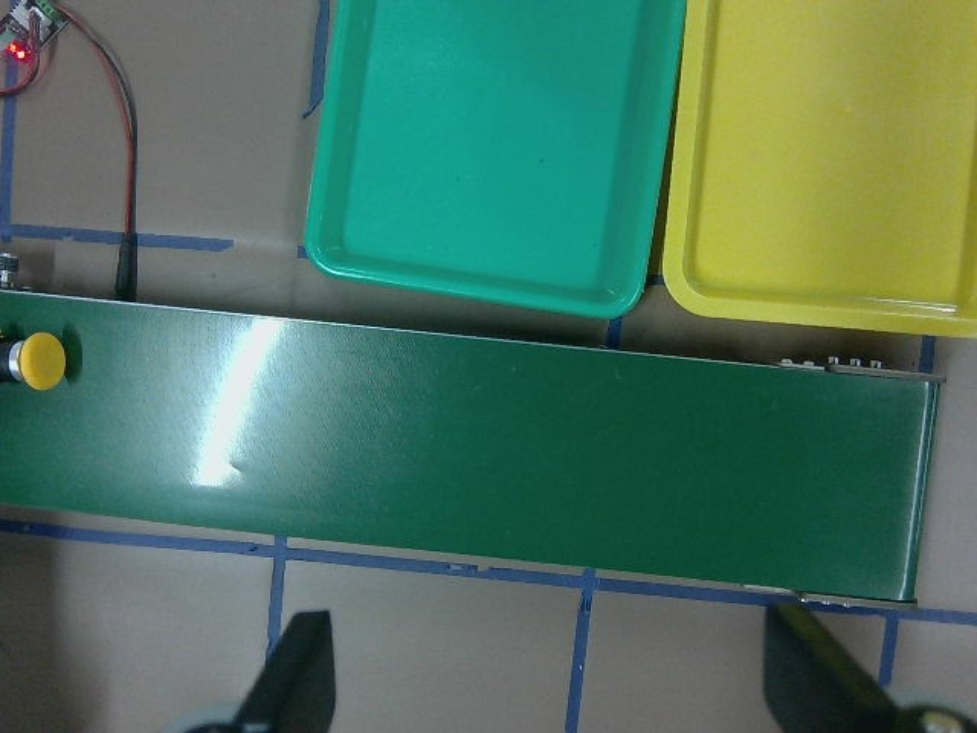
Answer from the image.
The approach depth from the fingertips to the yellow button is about 0.316 metres.
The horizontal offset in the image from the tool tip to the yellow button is 0.312 metres to the left.
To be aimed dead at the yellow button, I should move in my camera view up.
